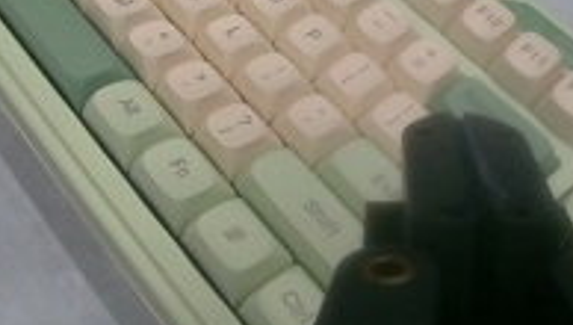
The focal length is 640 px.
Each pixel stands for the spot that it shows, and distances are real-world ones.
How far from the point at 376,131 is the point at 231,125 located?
0.127 feet

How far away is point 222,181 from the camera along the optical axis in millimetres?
167

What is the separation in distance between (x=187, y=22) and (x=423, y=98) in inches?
2.89

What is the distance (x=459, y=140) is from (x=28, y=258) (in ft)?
0.43

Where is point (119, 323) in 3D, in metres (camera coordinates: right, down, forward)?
(-0.041, 0.041, 0.173)

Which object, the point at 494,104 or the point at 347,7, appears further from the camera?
the point at 347,7

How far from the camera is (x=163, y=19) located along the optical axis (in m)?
0.20

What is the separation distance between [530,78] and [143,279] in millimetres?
118

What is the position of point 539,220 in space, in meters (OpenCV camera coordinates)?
(0.031, 0.007, 0.076)

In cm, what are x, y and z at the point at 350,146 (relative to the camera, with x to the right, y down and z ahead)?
(1.7, -0.4, 17.0)

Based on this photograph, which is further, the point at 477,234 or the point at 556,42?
the point at 556,42

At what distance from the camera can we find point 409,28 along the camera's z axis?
0.19m

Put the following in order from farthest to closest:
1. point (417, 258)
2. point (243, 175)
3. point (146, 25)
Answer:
point (146, 25)
point (243, 175)
point (417, 258)

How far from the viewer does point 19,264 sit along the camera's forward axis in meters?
0.18

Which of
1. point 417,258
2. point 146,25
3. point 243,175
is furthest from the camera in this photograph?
point 146,25

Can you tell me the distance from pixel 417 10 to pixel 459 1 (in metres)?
0.01

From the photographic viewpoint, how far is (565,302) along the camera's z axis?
65 millimetres

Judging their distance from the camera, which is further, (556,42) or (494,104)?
(556,42)

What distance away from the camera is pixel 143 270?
0.16 m

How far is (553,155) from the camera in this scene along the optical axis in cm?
16.9

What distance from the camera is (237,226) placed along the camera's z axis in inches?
6.21

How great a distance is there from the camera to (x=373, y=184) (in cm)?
16.3
